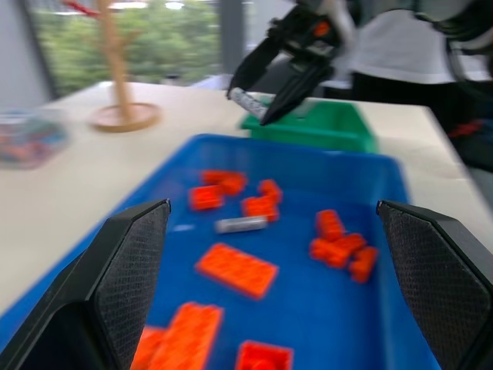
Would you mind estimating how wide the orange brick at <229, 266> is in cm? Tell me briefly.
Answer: Looks like 3.2 cm.
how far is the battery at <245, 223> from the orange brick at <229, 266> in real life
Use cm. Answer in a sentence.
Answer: I get 5.5 cm.
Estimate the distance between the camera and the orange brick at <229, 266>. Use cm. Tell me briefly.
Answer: Estimated at 25.5 cm.
